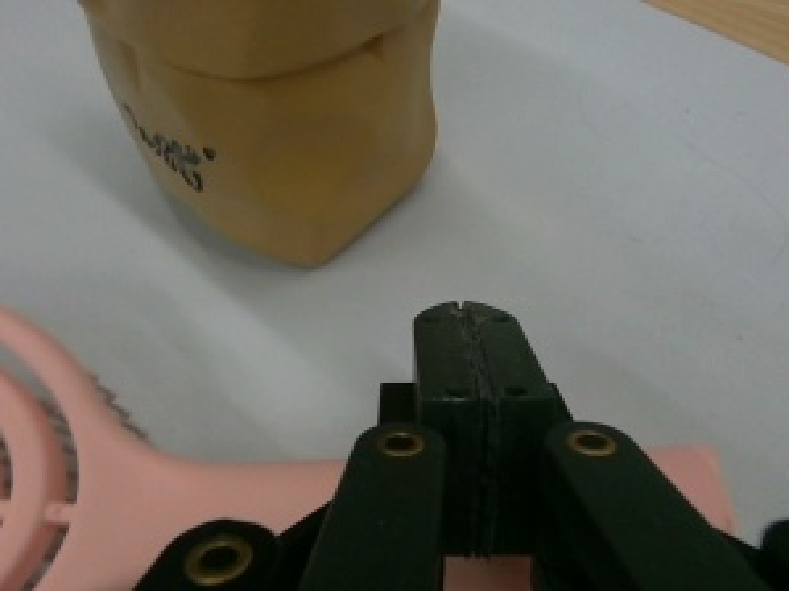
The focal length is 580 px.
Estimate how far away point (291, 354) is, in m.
0.14
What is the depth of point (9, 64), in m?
0.19
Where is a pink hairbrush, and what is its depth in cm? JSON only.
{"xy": [25, 505], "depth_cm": 9.1}
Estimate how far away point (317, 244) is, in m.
0.14
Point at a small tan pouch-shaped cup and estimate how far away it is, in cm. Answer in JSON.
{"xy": [273, 88], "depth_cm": 10.3}
